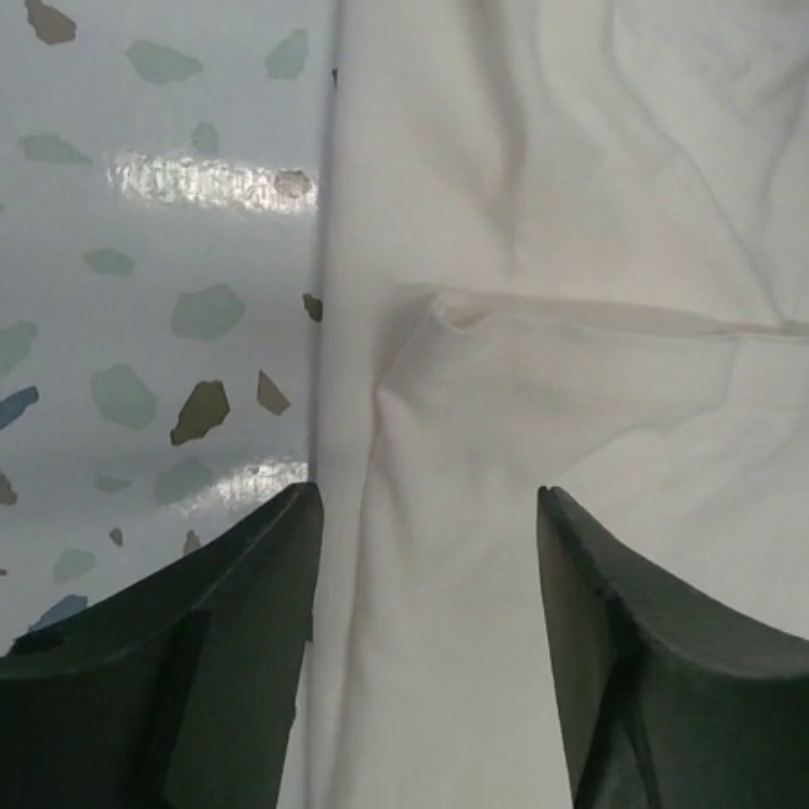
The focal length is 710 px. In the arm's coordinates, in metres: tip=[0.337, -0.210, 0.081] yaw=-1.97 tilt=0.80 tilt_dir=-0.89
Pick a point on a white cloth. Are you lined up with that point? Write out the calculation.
White cloth: pixel (656, 125)
Where the gripper would land, going straight down: (331, 428)
Offset right in the image ~ 0.120 m
Offset up in the image ~ 0.098 m
Image right, in the arm's axes = (cos(yaw), sin(yaw)) = (cos(-1.97), sin(-1.97)) = (-0.389, -0.921)
Image up, in the arm's axes = (-sin(yaw), cos(yaw)) = (0.921, -0.389)
Move = offset right * image right + offset up * image up = 0.120 * (-0.389, -0.921) + 0.098 * (0.921, -0.389) = (0.044, -0.149) m
New position = tip + move = (0.337, -0.210) + (0.044, -0.149) = (0.381, -0.359) m
Length of the move = sqrt(0.044**2 + (-0.149)**2) = 0.155 m
Lined up (within 0.02 m)? 0.155 >= 0.02, so no
